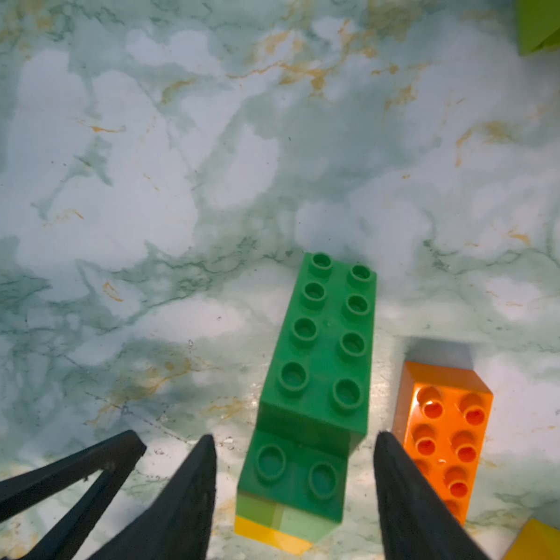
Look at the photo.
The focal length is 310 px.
### to reach the green oblong brick located at x=325, y=349 the gripper should move how much each direction in its frame
[inches] A rough figure will do.
Right by 0 in, up by 1 in, forward by 1 in

